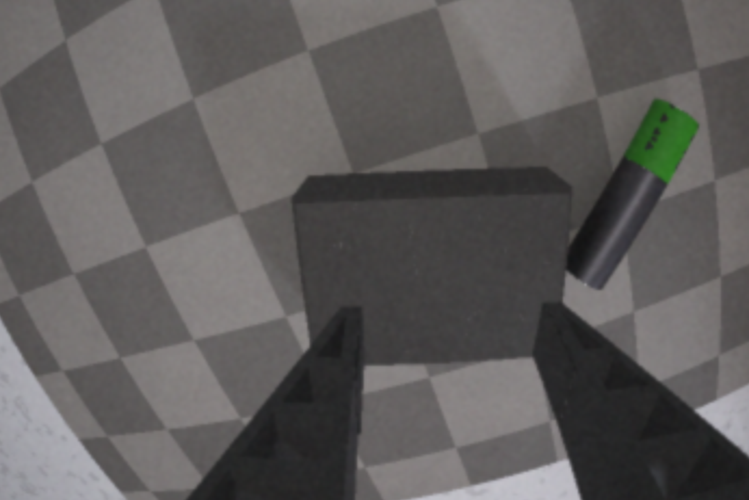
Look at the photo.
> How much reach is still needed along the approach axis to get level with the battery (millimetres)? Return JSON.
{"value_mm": 38}
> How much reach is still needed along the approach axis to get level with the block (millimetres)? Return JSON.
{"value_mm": 26}
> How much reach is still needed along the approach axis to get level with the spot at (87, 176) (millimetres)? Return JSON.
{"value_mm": 61}
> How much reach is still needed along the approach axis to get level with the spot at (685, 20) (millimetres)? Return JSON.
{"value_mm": 60}
